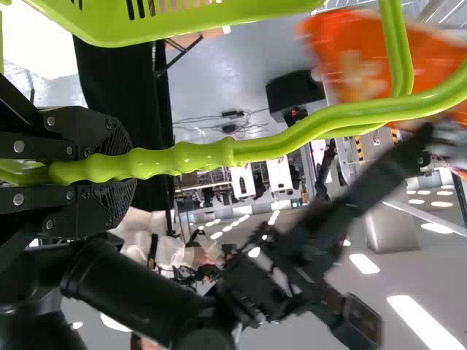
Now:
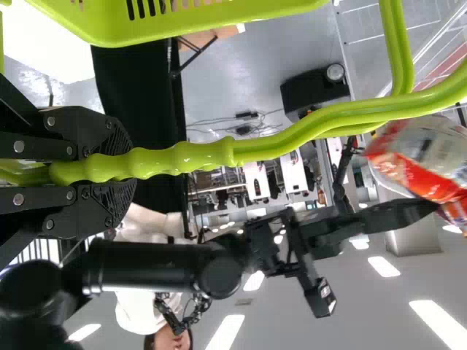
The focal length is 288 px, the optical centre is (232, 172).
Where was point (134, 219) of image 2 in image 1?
hidden
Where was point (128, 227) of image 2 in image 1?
hidden
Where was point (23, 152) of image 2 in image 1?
on the gripper
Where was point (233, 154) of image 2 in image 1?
moved
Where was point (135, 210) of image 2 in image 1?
hidden
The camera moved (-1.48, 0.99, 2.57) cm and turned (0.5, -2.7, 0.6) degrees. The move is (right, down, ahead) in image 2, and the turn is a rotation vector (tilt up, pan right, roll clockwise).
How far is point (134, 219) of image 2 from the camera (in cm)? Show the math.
In image 1: hidden, so can't triangulate
Estimated depth ≈ 124.1 cm
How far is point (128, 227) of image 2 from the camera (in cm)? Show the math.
In image 1: hidden, so can't triangulate
Estimated depth ≈ 124.3 cm
